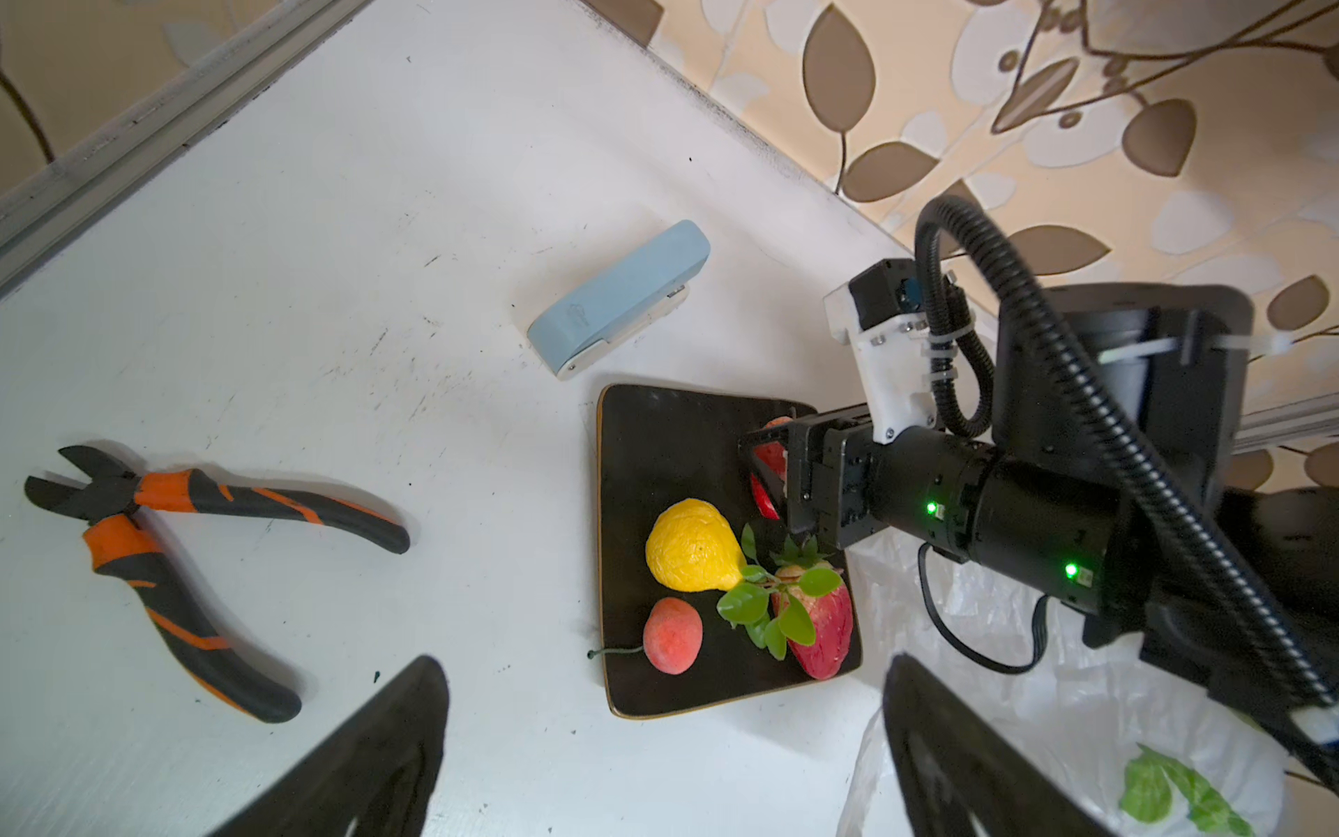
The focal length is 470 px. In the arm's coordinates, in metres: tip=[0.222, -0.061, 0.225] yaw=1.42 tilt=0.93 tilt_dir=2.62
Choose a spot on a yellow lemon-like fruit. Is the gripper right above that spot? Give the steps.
Yellow lemon-like fruit: pixel (694, 556)
Spot straight below the gripper: (503, 645)
Gap right in the image ~ 0.097 m
Gap up in the image ~ 0.045 m
Image right, in the arm's axes = (cos(yaw), sin(yaw)) = (cos(1.42), sin(1.42)) = (0.150, 0.989)
Image up, in the arm's axes = (-sin(yaw), cos(yaw)) = (-0.989, 0.150)
Move = gap right * image right + gap up * image up = 0.097 * (0.150, 0.989) + 0.045 * (-0.989, 0.150) = (-0.030, 0.103) m
Goal = tip + move = (0.222, -0.061) + (-0.030, 0.103) = (0.192, 0.042) m
Distance to move = sqrt((-0.030)**2 + 0.103**2) = 0.107 m
Lined up (within 0.02 m)? 0.107 >= 0.02, so no
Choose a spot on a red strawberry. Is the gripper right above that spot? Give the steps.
Red strawberry: pixel (830, 646)
Spot straight below the gripper: (503, 645)
Gap right in the image ~ 0.206 m
Gap up in the image ~ -0.005 m
Image right, in the arm's axes = (cos(yaw), sin(yaw)) = (cos(1.42), sin(1.42)) = (0.150, 0.989)
Image up, in the arm's axes = (-sin(yaw), cos(yaw)) = (-0.989, 0.150)
Move = gap right * image right + gap up * image up = 0.206 * (0.150, 0.989) + (-0.005) * (-0.989, 0.150) = (0.036, 0.203) m
Goal = tip + move = (0.222, -0.061) + (0.036, 0.203) = (0.258, 0.142) m
Distance to move = sqrt(0.036**2 + 0.203**2) = 0.206 m
Lined up (within 0.02 m)? 0.206 >= 0.02, so no
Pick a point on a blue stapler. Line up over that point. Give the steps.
Blue stapler: pixel (639, 289)
Spot straight below the gripper: (503, 645)
Gap right in the image ~ 0.058 m
Gap up in the image ~ 0.213 m
Image right, in the arm's axes = (cos(yaw), sin(yaw)) = (cos(1.42), sin(1.42)) = (0.150, 0.989)
Image up, in the arm's axes = (-sin(yaw), cos(yaw)) = (-0.989, 0.150)
Move = gap right * image right + gap up * image up = 0.058 * (0.150, 0.989) + 0.213 * (-0.989, 0.150) = (-0.202, 0.089) m
Goal = tip + move = (0.222, -0.061) + (-0.202, 0.089) = (0.020, 0.028) m
Distance to move = sqrt((-0.202)**2 + 0.089**2) = 0.221 m
Lined up already (within 0.02 m)? 0.221 >= 0.02, so no
